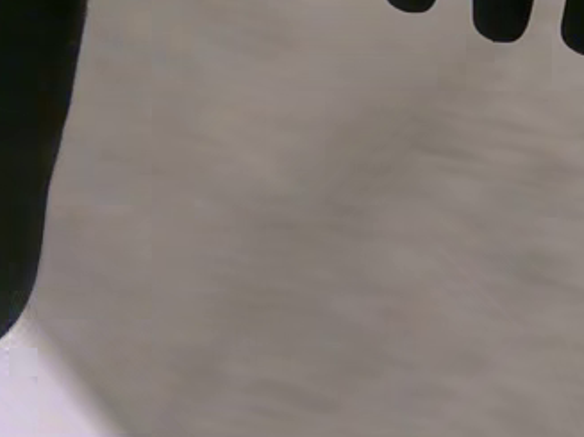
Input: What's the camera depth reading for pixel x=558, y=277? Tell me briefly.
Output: Roughly 58.2 centimetres from the viewpoint.
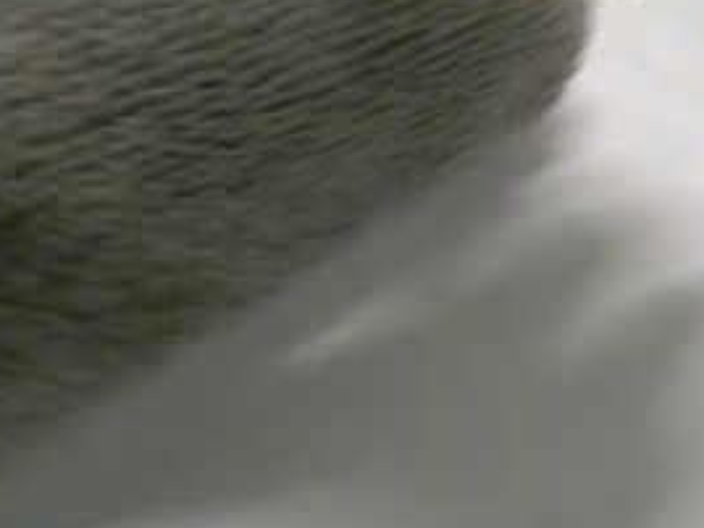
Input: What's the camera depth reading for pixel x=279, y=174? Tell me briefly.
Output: Roughly 20.3 centimetres from the viewpoint.
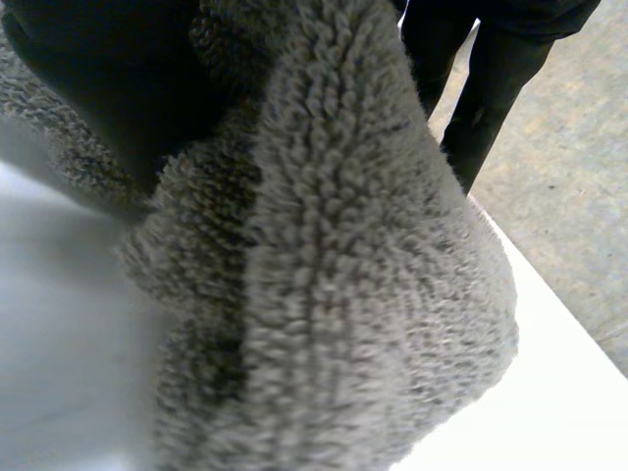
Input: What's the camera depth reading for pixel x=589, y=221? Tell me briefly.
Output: Roughly 55.5 centimetres from the viewpoint.
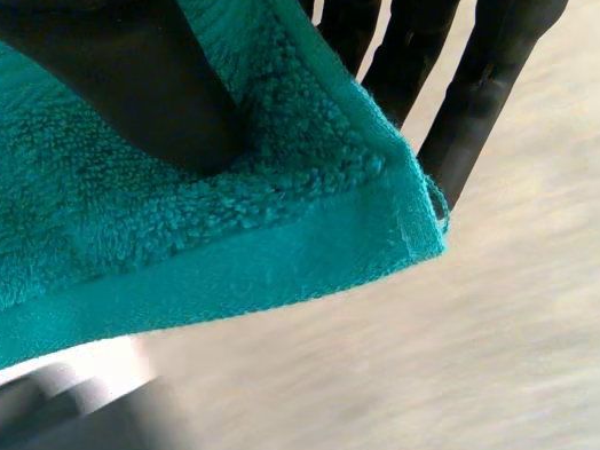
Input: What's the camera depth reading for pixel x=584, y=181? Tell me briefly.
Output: Roughly 54.9 centimetres from the viewpoint.
